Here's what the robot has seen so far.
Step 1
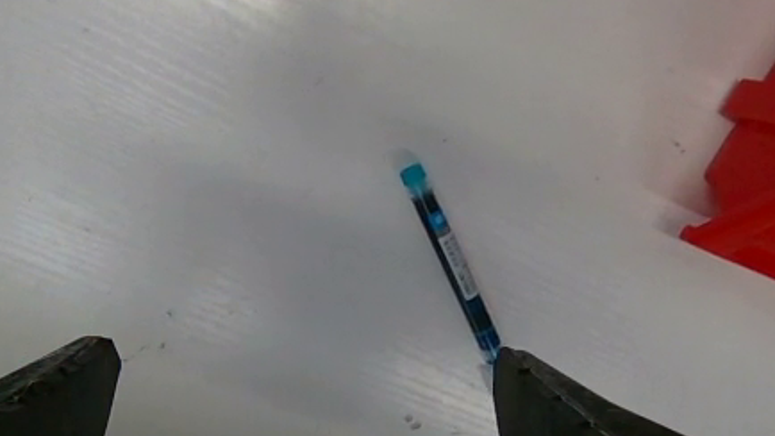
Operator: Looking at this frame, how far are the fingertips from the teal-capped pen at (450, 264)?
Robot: 15.1 cm
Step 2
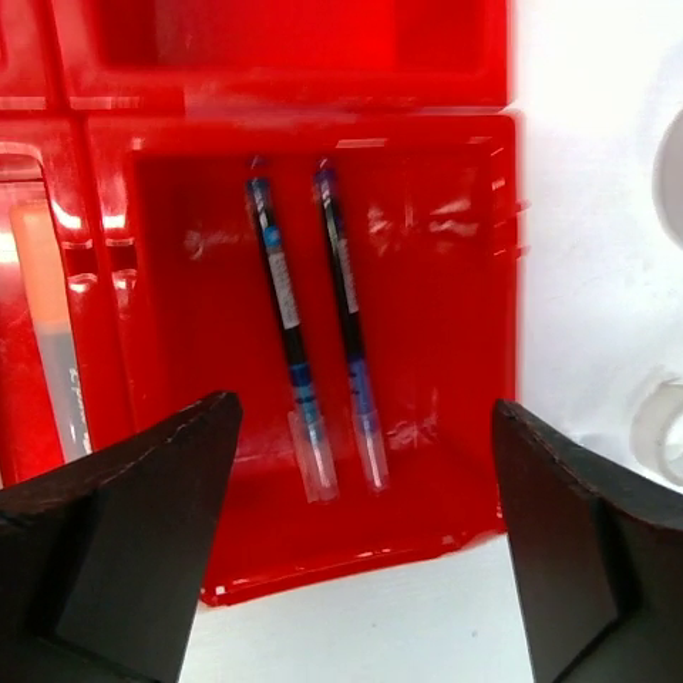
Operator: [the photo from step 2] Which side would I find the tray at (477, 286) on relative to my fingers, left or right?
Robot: Right
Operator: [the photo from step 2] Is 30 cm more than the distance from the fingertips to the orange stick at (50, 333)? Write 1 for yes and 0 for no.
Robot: 1
